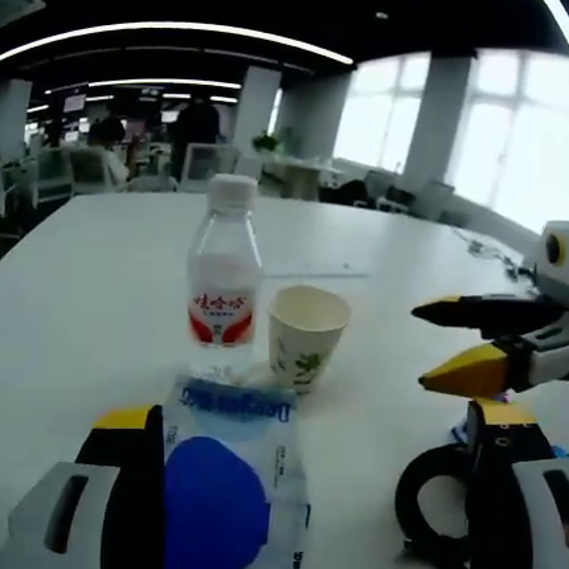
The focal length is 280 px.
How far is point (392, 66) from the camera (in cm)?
286.2
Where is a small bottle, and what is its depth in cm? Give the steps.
Position in the image: (224, 262)
Edges: (189, 278), (261, 278)
Apparent span = 261 - 189 = 72 px
True span ≈ 4.8 cm
Distance from the camera = focal length · true span / apparent span = 280 · 4.8 / 72 = 18.7 cm
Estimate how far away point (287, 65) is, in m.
3.97
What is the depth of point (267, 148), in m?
3.30
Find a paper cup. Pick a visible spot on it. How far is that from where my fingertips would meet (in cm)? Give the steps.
Where the fingertips would meet: at (301, 396), depth ≈ 12.4 cm
Paper cup: at (310, 318), depth ≈ 25.3 cm
Forward = object depth - fingertip depth = 25.3 - 12.4 = 12.9 cm
Right of the fingertips ≈ 0.5 cm
Down from the fingertips ≈ -2.3 cm
Straight-line distance = √(forward² + right² + down²) = √(12.9² + 0.5² + (-2.3)²) = 13.1 cm
